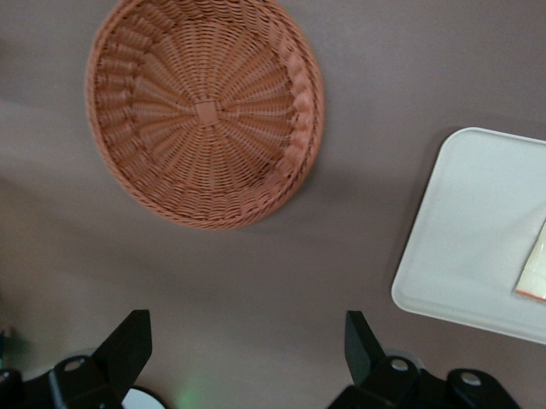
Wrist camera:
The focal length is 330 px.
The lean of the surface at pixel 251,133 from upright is 89°.
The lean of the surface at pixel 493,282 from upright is 90°.
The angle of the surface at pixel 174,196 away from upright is 32°.
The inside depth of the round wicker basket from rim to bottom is 1.9 inches.
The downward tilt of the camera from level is 71°.
